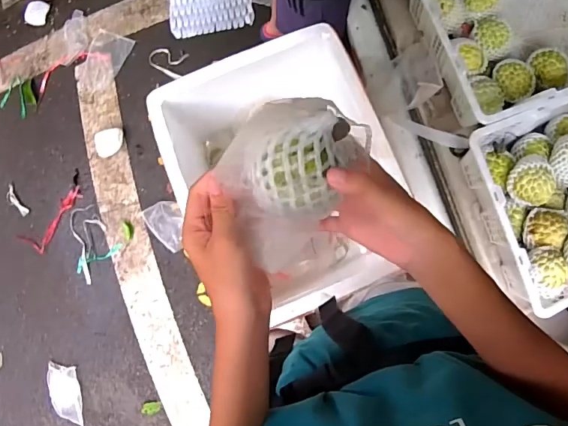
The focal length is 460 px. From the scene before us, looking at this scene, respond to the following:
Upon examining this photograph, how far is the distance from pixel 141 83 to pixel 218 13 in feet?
1.125

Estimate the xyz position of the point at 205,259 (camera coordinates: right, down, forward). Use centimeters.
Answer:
(-6.1, 3.6, 35.3)

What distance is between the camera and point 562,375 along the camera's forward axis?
0.330m

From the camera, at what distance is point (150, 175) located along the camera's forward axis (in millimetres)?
1414

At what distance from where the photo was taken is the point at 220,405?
346mm

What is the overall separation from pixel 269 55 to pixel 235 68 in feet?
0.222

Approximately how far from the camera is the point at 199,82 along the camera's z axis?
827 mm

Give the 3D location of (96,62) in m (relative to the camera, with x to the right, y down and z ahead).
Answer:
(-0.664, -0.494, 1.434)

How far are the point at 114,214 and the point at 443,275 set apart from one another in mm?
1238

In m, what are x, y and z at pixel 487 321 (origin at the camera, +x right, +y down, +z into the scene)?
(0.167, 0.094, 0.352)

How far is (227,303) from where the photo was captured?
34.7cm

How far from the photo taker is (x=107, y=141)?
1.387m

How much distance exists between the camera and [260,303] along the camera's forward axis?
0.358m

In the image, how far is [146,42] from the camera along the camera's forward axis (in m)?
1.441

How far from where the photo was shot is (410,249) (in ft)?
1.195
